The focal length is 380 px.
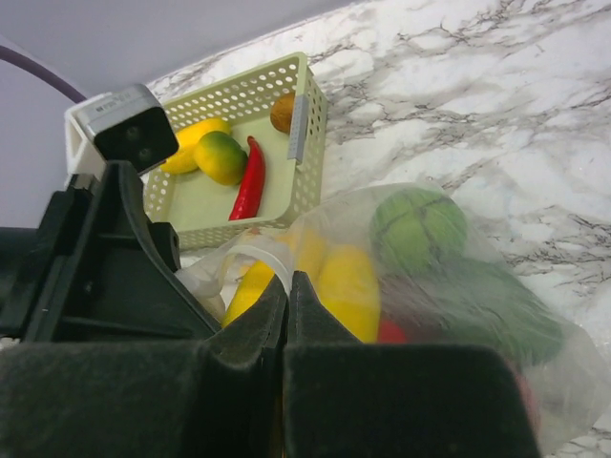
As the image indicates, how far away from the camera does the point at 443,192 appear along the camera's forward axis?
380 mm

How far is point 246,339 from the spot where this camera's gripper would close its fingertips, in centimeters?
6.8

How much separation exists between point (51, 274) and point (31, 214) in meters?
0.71

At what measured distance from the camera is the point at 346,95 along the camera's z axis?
0.49m

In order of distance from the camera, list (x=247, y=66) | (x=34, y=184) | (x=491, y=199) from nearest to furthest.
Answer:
(x=491, y=199)
(x=247, y=66)
(x=34, y=184)

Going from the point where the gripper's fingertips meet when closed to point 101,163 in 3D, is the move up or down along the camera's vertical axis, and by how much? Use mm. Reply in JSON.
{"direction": "up", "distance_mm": 55}

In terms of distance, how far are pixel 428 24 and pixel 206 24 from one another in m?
0.37

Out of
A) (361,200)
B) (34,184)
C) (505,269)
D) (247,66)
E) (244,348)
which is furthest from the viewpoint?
(34,184)

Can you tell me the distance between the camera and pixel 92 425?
3.0 cm

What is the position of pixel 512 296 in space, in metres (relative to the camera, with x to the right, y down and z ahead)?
(0.172, 0.055, 0.314)

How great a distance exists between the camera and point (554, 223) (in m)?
0.32

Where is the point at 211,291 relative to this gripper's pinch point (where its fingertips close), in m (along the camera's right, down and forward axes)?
(-0.040, 0.009, 0.028)

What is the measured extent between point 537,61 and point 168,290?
16.28 inches

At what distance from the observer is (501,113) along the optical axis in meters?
0.38

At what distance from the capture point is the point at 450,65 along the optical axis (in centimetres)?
42.6

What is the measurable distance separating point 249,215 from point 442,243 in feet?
0.78

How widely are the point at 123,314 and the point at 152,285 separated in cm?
1.6

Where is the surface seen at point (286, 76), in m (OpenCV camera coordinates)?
(-0.026, -0.191, 0.464)

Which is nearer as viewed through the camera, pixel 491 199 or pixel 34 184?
pixel 491 199

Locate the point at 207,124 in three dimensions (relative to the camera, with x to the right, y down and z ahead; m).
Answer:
(-0.142, -0.151, 0.529)

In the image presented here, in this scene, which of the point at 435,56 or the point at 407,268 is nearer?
the point at 407,268

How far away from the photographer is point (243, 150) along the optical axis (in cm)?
54.1

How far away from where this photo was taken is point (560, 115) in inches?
13.69

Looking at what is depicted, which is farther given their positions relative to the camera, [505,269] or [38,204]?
[38,204]

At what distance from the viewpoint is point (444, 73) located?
0.43 meters

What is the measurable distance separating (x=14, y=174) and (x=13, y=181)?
15 mm

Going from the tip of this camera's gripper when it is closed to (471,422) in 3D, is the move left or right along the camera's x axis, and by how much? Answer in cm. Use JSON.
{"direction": "right", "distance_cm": 1.9}
